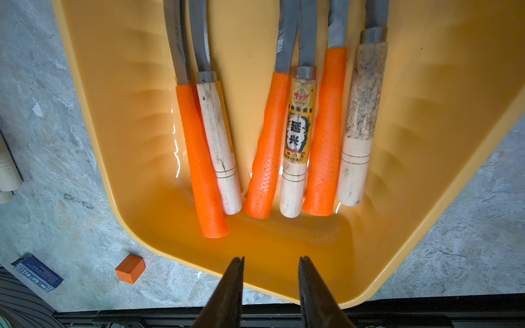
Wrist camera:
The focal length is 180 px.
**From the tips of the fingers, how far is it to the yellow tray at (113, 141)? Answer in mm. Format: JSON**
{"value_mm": 156}

